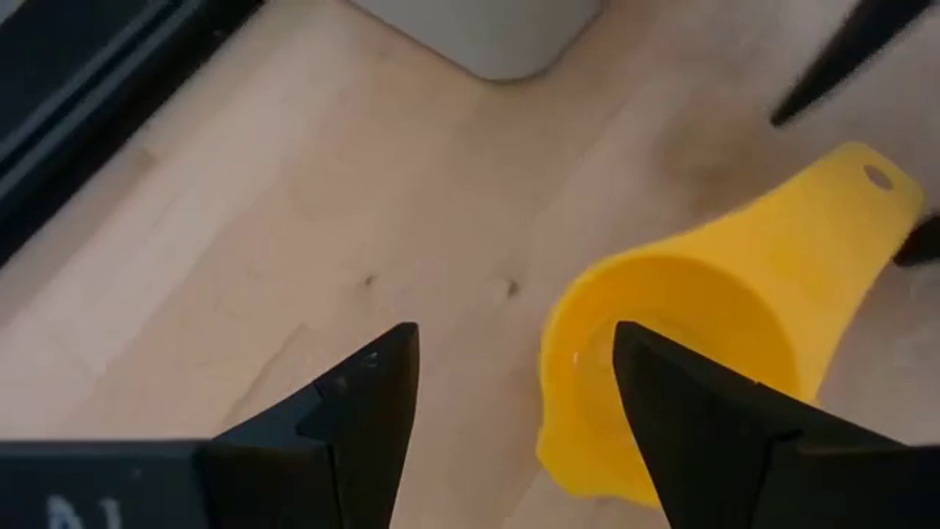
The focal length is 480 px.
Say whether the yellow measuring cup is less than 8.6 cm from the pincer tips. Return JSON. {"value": true}
